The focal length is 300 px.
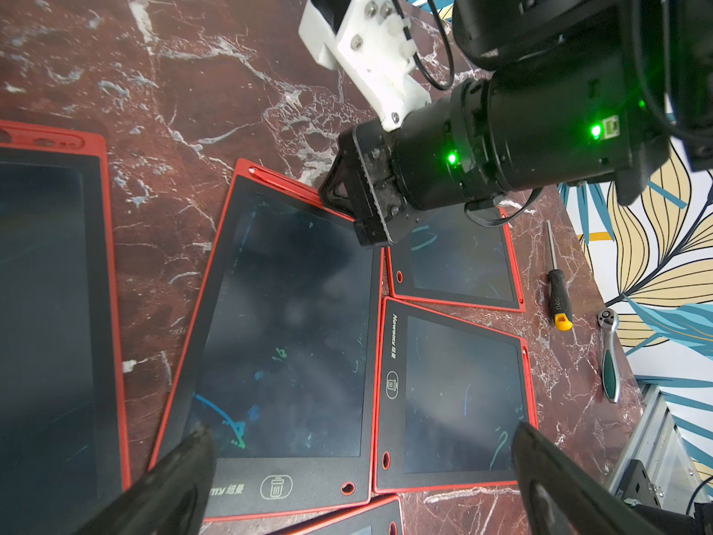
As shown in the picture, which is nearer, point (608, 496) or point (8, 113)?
point (608, 496)

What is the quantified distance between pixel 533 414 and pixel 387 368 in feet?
0.70

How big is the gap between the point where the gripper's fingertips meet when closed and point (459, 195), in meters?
0.13

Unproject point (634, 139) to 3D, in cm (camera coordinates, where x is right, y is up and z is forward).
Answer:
(10.9, 4.7, 11.4)

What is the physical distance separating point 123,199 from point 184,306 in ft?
0.24

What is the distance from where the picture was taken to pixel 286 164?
10.46 inches

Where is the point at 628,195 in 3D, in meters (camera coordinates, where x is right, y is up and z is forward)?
(0.118, 0.030, 0.127)

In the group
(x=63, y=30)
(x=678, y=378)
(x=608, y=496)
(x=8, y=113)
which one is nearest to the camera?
(x=608, y=496)

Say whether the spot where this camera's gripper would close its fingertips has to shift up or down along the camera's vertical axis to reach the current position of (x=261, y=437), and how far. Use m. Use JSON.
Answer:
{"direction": "down", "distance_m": 0.052}

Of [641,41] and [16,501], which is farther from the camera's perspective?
[16,501]

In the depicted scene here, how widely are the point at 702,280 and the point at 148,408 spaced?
30.52 inches

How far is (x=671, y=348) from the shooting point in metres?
0.54

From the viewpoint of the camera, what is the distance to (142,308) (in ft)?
0.60

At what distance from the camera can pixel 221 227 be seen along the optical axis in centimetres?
21.7

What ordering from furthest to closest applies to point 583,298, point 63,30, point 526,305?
point 583,298, point 526,305, point 63,30

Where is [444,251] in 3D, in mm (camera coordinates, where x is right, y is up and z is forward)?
(102, 18, 341)

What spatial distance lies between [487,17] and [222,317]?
205 mm

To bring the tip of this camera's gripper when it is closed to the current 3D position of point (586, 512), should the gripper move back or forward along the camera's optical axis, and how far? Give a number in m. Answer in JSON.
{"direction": "back", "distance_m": 0.032}

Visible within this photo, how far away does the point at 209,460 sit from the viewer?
9.3cm

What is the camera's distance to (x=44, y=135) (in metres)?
0.18

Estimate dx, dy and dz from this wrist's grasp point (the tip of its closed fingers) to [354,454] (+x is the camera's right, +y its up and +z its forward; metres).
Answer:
(-0.004, -0.079, 0.127)

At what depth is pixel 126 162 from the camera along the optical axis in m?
0.20

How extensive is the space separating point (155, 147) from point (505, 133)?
8.81 inches

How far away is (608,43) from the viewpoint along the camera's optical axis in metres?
0.11

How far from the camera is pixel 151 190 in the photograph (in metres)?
0.20

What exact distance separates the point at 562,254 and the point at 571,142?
468 millimetres

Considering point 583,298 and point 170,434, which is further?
point 583,298
